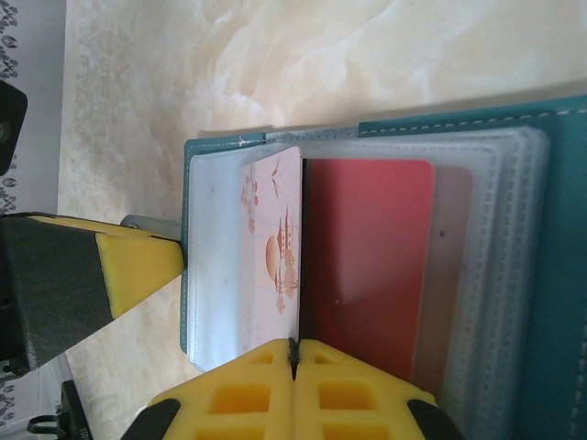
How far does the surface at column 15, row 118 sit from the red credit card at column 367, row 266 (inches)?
6.9 in.
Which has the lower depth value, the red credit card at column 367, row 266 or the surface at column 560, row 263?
The surface at column 560, row 263.
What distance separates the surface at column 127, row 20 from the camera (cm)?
24.6 cm.
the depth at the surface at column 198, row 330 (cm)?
16.4 cm.
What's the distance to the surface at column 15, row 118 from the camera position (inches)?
6.5 in.
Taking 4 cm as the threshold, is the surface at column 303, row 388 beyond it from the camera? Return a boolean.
True
